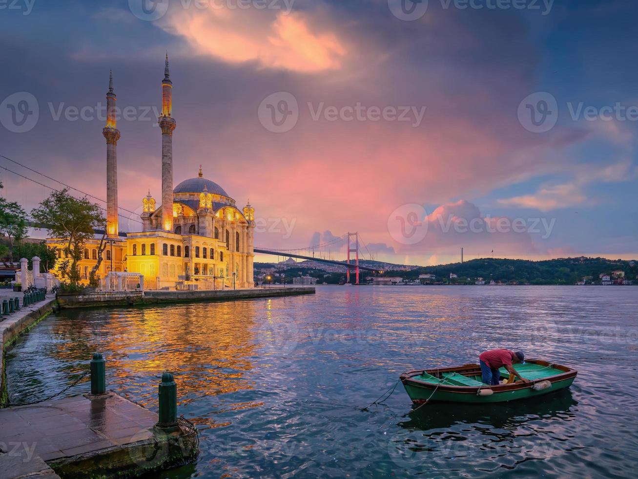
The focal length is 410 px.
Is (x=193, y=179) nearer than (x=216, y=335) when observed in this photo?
No

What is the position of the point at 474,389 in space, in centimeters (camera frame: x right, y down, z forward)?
(371, 359, 995)

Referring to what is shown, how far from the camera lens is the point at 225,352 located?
17.0 m

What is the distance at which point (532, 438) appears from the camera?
8.70 metres

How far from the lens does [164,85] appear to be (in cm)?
5824

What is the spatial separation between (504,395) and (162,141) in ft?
191

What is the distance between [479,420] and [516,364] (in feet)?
12.9

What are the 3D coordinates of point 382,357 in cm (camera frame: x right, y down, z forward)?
(257, 473, 1669)

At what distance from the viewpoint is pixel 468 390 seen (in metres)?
9.94

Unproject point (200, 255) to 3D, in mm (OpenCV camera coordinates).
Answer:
(-17447, 2421, 60378)

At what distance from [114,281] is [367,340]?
1385 inches

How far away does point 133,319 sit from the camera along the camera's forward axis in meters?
28.8

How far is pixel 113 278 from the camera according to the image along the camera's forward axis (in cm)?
4571

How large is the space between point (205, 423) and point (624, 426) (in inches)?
368

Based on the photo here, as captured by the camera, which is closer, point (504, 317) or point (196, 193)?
point (504, 317)

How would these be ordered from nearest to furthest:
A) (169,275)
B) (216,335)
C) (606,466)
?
(606,466) < (216,335) < (169,275)

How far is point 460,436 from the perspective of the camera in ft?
28.4

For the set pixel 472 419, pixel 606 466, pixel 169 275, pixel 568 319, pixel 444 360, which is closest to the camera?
pixel 606 466

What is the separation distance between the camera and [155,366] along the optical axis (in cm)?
1385

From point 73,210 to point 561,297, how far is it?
80938mm

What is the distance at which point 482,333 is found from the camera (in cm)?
2545

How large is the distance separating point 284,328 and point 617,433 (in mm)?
19218

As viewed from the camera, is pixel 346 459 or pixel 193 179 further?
pixel 193 179
